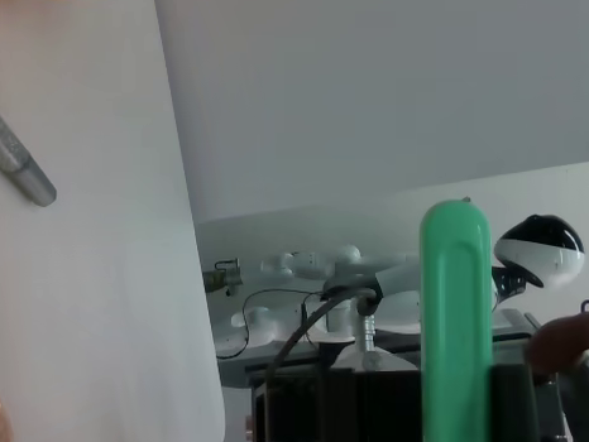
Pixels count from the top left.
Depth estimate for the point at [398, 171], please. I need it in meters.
The depth is 0.714 m.
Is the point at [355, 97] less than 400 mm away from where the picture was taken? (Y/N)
N
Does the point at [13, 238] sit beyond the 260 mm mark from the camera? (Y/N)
Y
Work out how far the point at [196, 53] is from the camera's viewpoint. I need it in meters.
It's roughly 0.707 m from the lens.
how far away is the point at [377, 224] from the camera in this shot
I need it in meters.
2.515 m from the camera.
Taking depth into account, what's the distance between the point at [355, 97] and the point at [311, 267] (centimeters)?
Roughly 160.5 cm.
